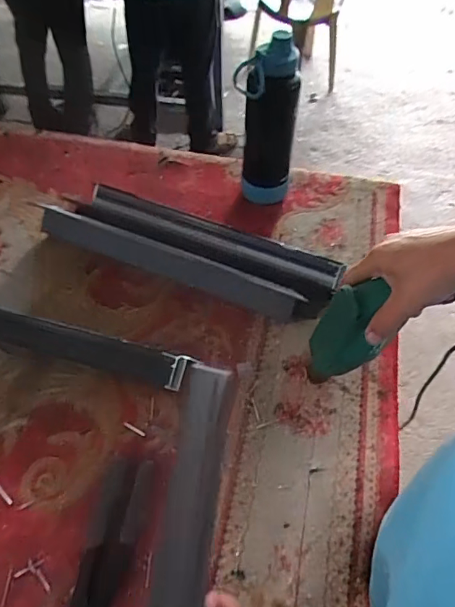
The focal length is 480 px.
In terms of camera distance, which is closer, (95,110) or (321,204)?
(321,204)

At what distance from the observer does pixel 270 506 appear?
1.977 ft

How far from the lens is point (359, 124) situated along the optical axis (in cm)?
237.4

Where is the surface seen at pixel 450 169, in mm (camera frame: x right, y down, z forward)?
(1018, -610, 2202)

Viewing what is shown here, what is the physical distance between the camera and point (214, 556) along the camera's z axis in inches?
22.54

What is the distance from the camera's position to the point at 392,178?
219.9 cm

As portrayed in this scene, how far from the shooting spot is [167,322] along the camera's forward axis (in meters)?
0.771

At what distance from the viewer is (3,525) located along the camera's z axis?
0.590 meters

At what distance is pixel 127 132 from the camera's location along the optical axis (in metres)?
2.445

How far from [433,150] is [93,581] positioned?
7.554ft

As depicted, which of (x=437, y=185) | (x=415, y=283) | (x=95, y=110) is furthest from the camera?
(x=95, y=110)

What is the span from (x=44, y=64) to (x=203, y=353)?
1.872m

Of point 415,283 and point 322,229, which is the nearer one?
point 415,283

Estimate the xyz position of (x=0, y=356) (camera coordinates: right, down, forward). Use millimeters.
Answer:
(-340, 80, 724)

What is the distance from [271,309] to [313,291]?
72 millimetres

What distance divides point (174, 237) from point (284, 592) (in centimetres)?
54.4

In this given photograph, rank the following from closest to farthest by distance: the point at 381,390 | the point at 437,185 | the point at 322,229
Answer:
the point at 381,390 < the point at 322,229 < the point at 437,185

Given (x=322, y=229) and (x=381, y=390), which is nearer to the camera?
(x=381, y=390)

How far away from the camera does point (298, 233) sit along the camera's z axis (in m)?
0.894

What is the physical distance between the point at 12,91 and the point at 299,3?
1.388m

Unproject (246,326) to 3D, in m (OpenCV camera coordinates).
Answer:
(0.030, 0.036, 0.770)

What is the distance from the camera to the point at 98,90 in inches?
91.87

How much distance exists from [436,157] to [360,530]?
2092mm
